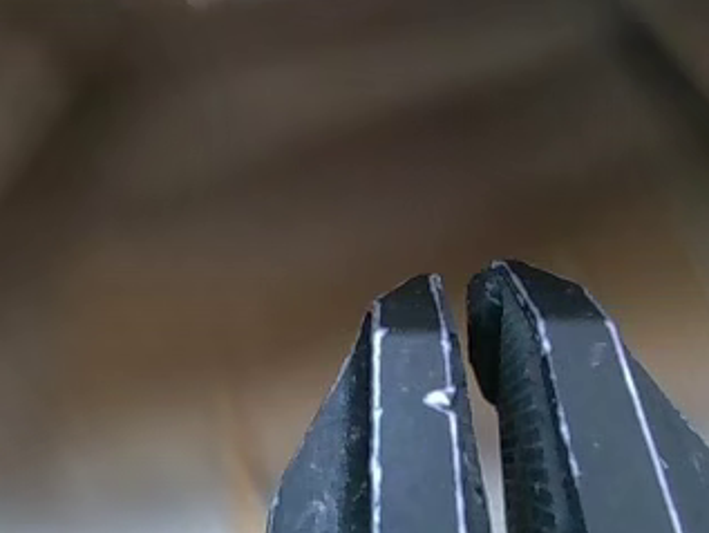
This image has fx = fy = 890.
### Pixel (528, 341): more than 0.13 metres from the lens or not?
nope

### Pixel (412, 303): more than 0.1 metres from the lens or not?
nope

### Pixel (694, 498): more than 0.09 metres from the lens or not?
nope

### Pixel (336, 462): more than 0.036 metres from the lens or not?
yep

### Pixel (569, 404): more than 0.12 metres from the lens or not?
nope

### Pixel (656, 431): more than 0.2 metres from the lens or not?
nope

